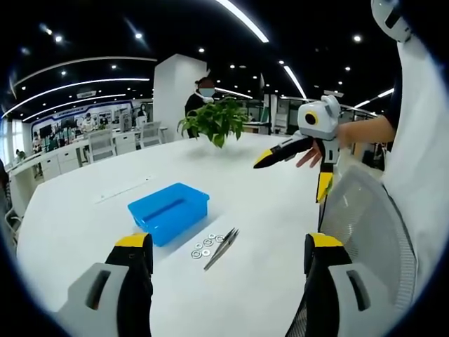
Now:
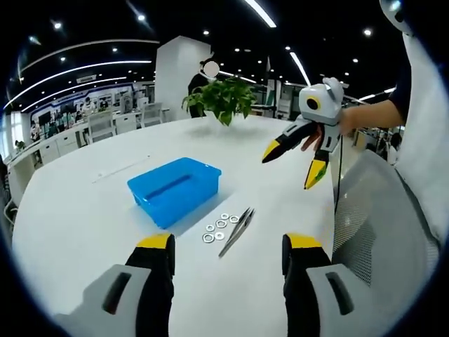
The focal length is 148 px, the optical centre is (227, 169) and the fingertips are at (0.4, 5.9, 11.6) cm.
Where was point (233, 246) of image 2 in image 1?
[217, 261]
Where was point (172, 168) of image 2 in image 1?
[167, 193]
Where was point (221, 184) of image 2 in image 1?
[210, 208]
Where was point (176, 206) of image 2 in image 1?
[169, 228]
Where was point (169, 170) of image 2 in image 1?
[164, 195]
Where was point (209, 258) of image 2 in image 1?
[196, 271]
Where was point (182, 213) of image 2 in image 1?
[175, 233]
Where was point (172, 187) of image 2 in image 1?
[167, 210]
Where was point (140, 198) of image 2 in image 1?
[139, 220]
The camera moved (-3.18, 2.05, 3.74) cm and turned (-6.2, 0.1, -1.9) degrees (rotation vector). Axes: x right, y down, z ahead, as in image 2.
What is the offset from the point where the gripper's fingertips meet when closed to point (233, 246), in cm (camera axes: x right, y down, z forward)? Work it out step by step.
Same point in image 1: (217, 261)
Lens distortion: too large to triangulate
Depth ≈ 20.2 cm
Right of the camera ≈ 0.8 cm
Down from the camera ≈ 11.7 cm
Offset = (right, down, depth) - fingertips = (0.8, 11.7, 20.2) - (0.4, 5.9, 11.6) = (0.4, 5.8, 8.6) cm
Between the fingers? no
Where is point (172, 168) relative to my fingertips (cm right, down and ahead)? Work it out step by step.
Same point in image 1: (167, 193)
Lens distortion: small
Without the rotation = (167, 193) rotated by (6.2, -0.1, 1.9) degrees = (167, 175)
Parallax in y = 175 - 168 = 7 px, too small to triangulate
Depth ≈ 33.3 cm
Right of the camera ≈ -13.1 cm
Down from the camera ≈ -0.1 cm
Offset = (right, down, depth) - fingertips = (-13.1, -0.1, 33.3) - (0.4, 5.9, 11.6) = (-13.5, -6.0, 21.7) cm
Between the fingers? no
